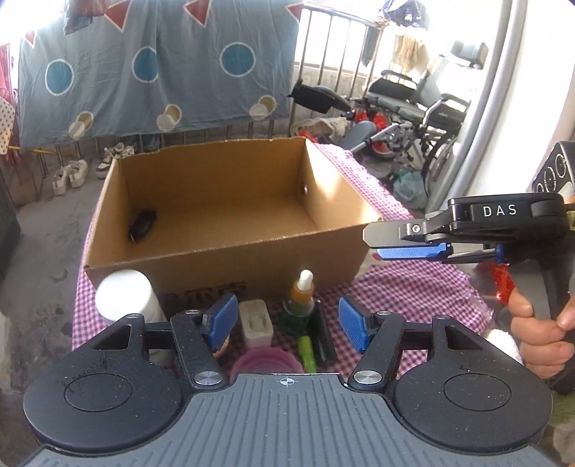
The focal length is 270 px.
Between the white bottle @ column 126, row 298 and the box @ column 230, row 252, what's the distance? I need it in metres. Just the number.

0.09

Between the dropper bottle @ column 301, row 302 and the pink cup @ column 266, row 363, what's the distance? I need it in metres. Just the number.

0.07

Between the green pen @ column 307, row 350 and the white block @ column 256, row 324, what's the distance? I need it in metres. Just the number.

0.07

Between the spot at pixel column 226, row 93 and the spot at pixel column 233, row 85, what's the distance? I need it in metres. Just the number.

0.06

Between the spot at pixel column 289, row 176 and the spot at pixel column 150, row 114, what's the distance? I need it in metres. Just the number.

1.27

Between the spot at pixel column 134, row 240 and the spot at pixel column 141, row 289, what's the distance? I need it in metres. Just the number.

0.19

